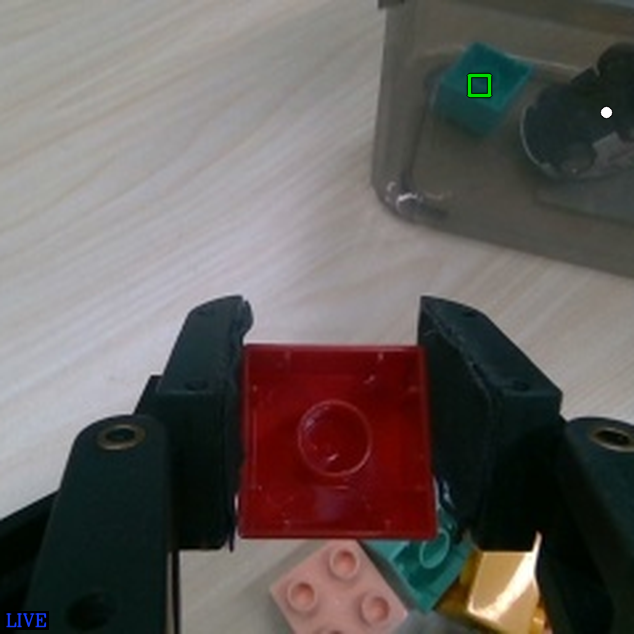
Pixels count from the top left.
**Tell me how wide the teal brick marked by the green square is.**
~3.1 centimetres

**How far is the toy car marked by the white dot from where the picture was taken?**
~24.4 centimetres

